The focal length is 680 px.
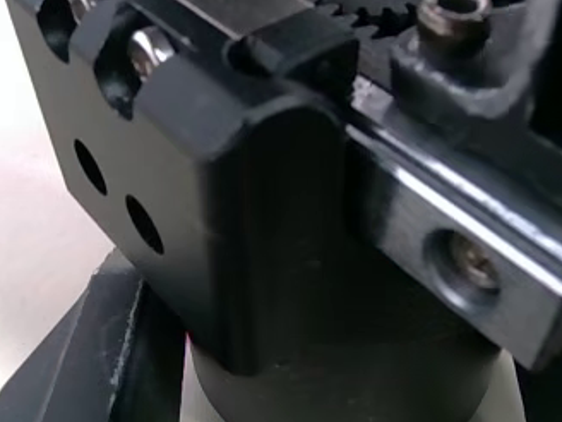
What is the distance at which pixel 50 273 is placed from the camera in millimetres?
110

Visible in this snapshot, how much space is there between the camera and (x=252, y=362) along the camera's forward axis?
0.202 feet

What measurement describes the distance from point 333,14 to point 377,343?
0.033 meters

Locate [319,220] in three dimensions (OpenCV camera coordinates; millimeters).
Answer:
(3, 1, 58)

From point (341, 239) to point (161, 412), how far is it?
2.9cm

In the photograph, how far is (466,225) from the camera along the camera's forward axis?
0.169 ft

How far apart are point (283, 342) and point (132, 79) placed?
1.07 inches

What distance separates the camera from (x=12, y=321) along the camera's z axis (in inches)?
4.11

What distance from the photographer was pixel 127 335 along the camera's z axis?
0.222 ft

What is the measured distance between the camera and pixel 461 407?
8.7cm

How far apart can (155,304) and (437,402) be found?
3.5 cm

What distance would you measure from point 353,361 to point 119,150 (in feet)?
0.106

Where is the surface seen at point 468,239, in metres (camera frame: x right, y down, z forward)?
(0.015, 0.002, 0.052)

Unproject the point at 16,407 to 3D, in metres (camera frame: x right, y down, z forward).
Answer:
(-0.024, 0.018, 0.062)

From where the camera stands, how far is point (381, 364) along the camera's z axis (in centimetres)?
7.2

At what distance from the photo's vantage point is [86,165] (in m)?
0.065

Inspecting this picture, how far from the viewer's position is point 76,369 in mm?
64
